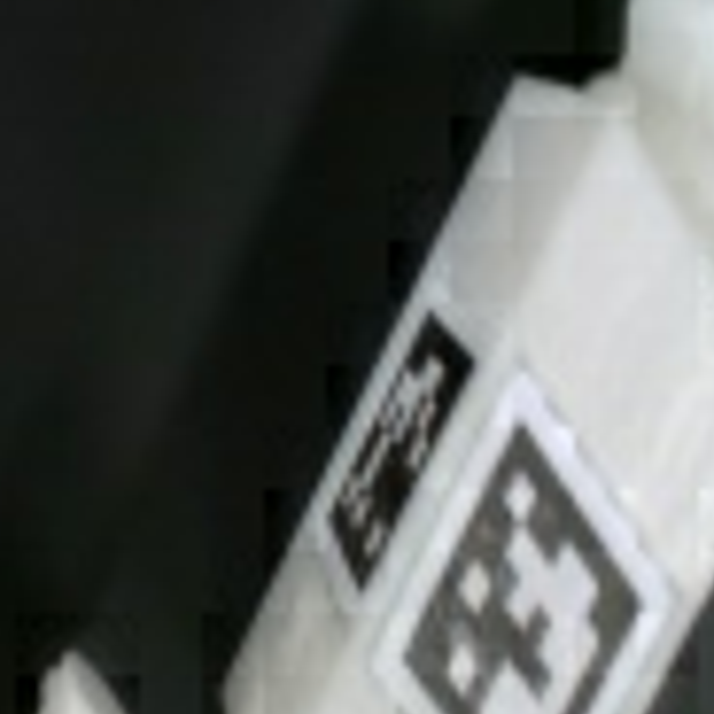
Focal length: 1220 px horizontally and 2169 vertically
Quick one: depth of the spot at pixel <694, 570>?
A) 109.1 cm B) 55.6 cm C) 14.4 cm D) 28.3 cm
C)

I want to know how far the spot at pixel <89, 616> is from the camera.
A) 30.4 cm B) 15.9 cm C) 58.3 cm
B)

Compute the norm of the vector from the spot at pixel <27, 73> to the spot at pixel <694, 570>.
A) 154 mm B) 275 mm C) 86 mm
C)

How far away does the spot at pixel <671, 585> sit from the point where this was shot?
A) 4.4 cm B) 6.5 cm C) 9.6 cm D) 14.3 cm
D)

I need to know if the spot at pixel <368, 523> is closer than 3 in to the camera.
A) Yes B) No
B)

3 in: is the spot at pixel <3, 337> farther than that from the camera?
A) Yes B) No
A)

